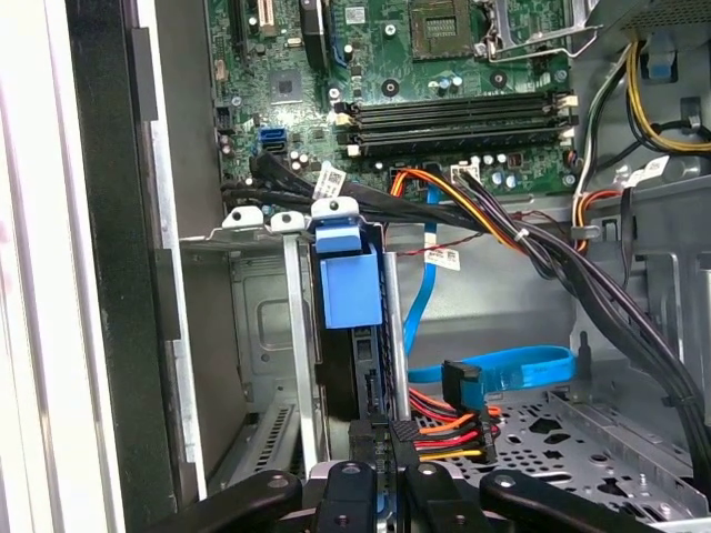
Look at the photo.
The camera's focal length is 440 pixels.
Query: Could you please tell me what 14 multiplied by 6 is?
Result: It is 84.
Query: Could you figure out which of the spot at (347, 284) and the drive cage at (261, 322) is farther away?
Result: The drive cage
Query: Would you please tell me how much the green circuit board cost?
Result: I'm sorry, but the photo can't tell me what the circuit board cost.
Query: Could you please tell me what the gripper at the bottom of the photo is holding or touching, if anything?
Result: It appears to be at the end of a black drive-like part with a blue piece on it, but I can't tell for sure whether it is gripping it.
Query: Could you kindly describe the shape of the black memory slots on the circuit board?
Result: They are long, narrow and straight, like thin bars.
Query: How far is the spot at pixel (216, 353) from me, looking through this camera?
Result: Around 26 cm
